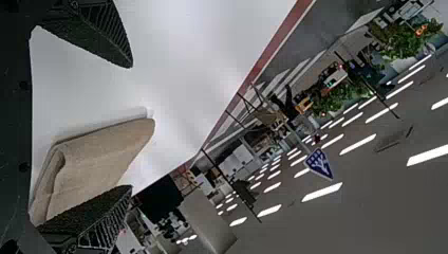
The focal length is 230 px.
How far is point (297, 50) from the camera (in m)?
3.980
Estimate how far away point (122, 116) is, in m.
0.389
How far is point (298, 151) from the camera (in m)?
9.191
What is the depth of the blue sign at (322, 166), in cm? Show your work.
Real size: about 47.3 cm
Endpoints: (310, 154), (333, 177)
Apparent size = sqrt((333 - 310)^2 + (177 - 154)^2) = 33 px
Depth = focal length * real size / apparent size = 230 * 47.3 / 33 = 329.7 cm
